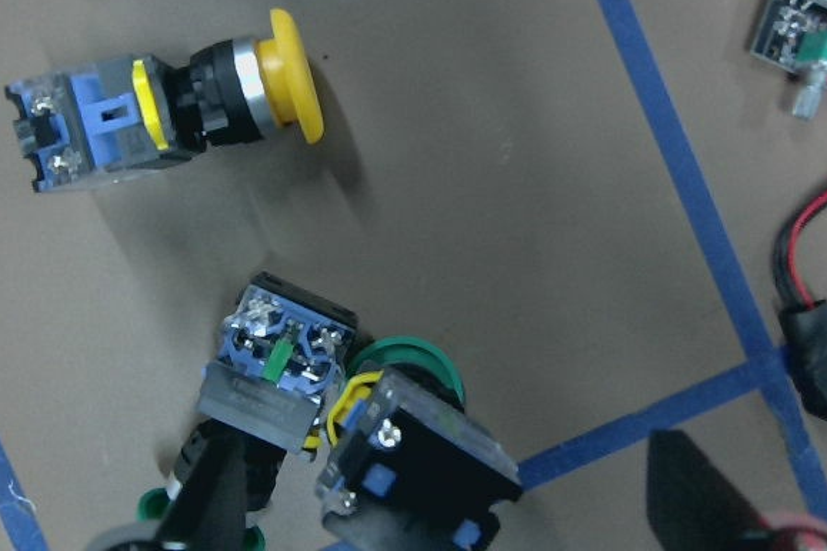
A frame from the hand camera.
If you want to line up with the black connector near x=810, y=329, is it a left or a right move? right
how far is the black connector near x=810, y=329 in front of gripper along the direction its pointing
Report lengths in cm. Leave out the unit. 5.2
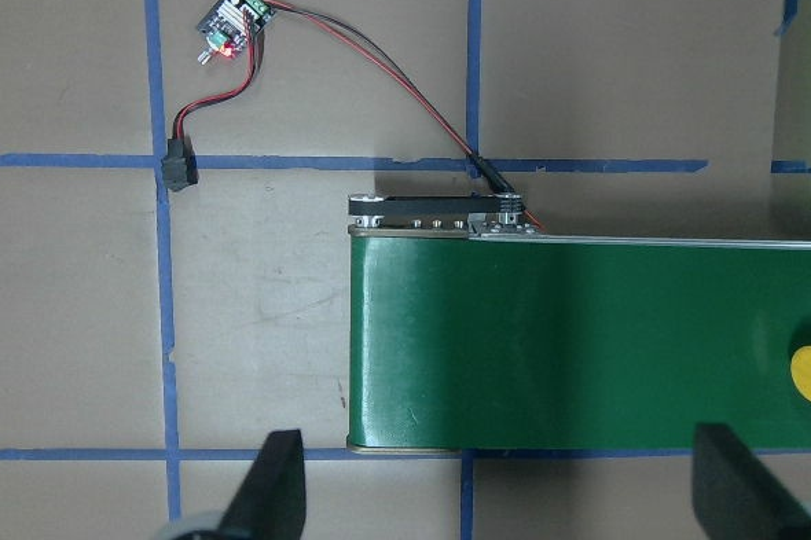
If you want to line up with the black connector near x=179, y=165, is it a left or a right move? left
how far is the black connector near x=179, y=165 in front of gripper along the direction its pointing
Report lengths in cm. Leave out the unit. 31.8
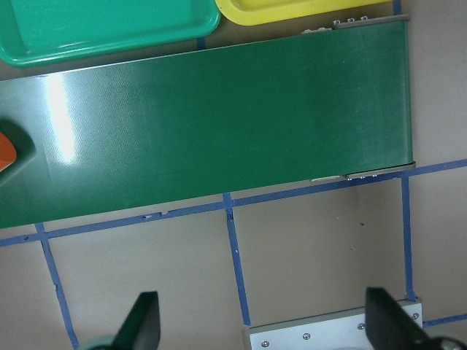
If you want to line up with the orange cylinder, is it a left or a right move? left
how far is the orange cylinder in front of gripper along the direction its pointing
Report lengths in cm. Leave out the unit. 18.4
